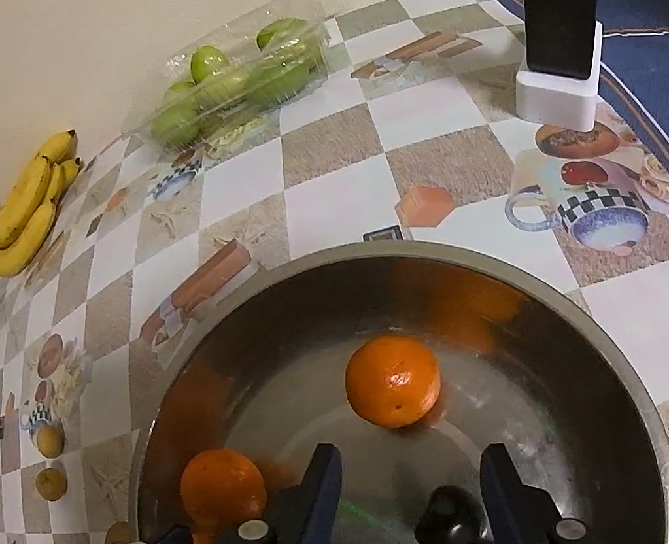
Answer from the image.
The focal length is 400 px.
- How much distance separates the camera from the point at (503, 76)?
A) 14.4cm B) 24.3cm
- B) 24.3cm
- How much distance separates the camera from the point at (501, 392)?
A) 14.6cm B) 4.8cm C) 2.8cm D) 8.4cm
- A) 14.6cm
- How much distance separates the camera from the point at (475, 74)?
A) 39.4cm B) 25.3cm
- B) 25.3cm
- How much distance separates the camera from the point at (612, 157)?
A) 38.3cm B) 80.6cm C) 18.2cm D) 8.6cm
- C) 18.2cm
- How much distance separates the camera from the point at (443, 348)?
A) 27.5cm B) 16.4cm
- B) 16.4cm
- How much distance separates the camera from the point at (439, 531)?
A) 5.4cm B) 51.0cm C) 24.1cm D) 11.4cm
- D) 11.4cm
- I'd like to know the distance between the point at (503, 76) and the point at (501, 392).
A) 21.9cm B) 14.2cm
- A) 21.9cm
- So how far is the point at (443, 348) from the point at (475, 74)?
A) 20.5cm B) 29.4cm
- A) 20.5cm
